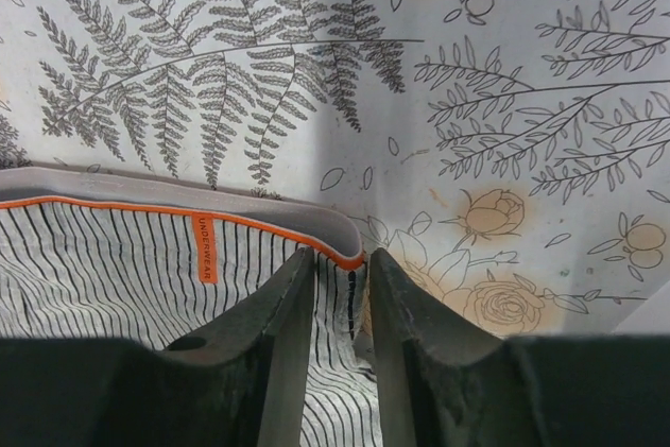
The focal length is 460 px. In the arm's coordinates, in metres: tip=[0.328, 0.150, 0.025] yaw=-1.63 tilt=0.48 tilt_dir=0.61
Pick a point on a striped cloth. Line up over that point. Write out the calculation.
Striped cloth: at (46, 267)
Going straight down, the gripper lands at: (357, 223)
Offset right in the picture: about -0.159 m
Offset up in the picture: about -0.051 m
Picture right, in the arm's axes = (cos(yaw), sin(yaw)) = (cos(-1.63), sin(-1.63)) = (-0.059, -0.998)
Picture up, in the arm's axes = (-sin(yaw), cos(yaw)) = (0.998, -0.059)
Move = offset right * picture right + offset up * picture up = -0.159 * (-0.059, -0.998) + (-0.051) * (0.998, -0.059) = (-0.042, 0.162) m
New position = tip + move = (0.328, 0.150) + (-0.042, 0.162) = (0.286, 0.312) m
Distance to move = sqrt((-0.042)^2 + 0.162^2) = 0.167 m
Already lined up (within 0.02 m)? 0.167 >= 0.02, so no
